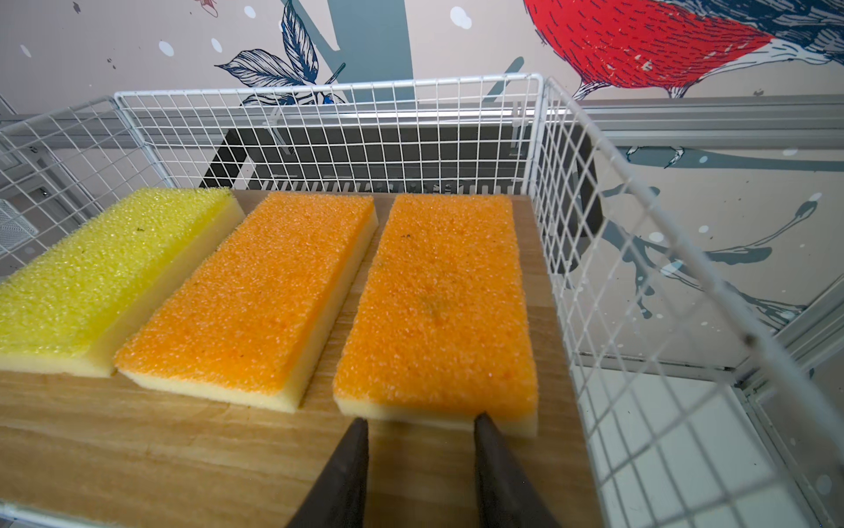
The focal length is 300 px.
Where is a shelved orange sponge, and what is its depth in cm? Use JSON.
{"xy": [438, 356], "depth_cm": 10.4}
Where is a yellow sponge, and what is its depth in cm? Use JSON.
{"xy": [77, 301], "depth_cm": 13.1}
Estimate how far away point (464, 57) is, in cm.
32.7
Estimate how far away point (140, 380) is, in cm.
11.7
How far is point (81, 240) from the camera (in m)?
0.16
